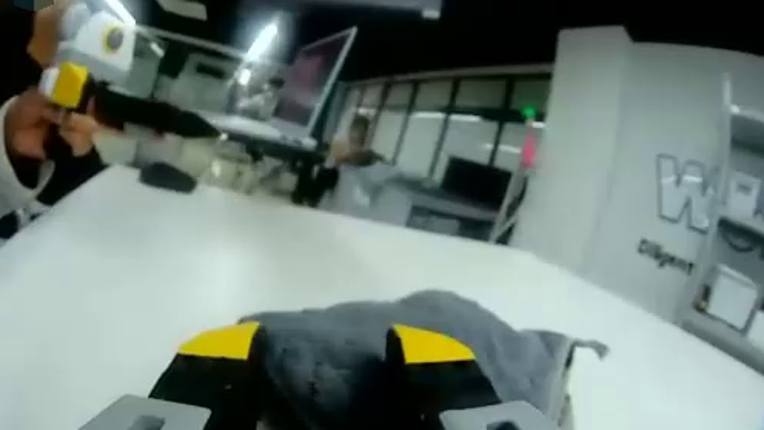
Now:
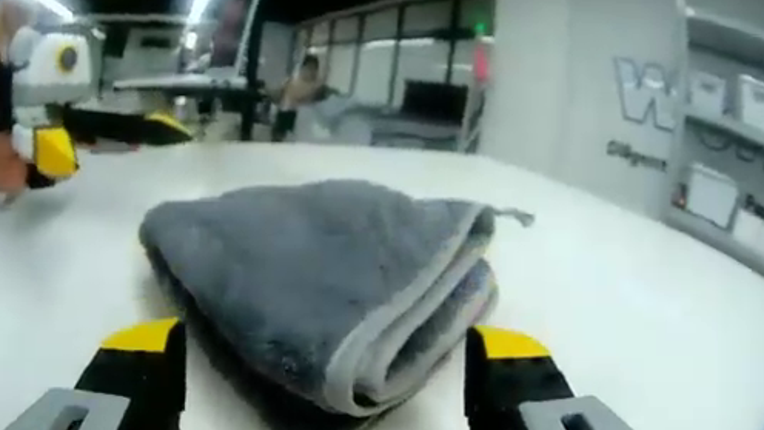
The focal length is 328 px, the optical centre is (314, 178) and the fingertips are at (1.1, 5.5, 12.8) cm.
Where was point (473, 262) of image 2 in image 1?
[563, 400]
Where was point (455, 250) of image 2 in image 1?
[554, 389]
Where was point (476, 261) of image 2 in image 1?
[564, 398]
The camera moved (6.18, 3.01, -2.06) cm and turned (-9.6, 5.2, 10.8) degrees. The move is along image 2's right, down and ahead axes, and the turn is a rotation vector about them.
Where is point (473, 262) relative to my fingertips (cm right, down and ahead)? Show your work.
In image 1: (563, 400)
Lens distortion: too large to triangulate
Depth by eye ≈ 16.4 cm
Right of the camera ≈ 8.9 cm
Down from the camera ≈ 4.7 cm
From the fingertips = (right, down, depth) - fingertips = (8.9, 4.7, 16.4) - (1.1, 5.5, 12.8) = (7.8, -0.8, 3.6) cm
Between the fingers? no
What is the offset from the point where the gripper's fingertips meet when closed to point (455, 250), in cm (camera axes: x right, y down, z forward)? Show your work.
In image 1: (554, 389)
Lens distortion: too large to triangulate
Depth by eye ≈ 15.4 cm
Right of the camera ≈ 7.2 cm
Down from the camera ≈ 3.7 cm
From the fingertips = (right, down, depth) - fingertips = (7.2, 3.7, 15.4) - (1.1, 5.5, 12.8) = (6.1, -1.8, 2.6) cm
Between the fingers? no
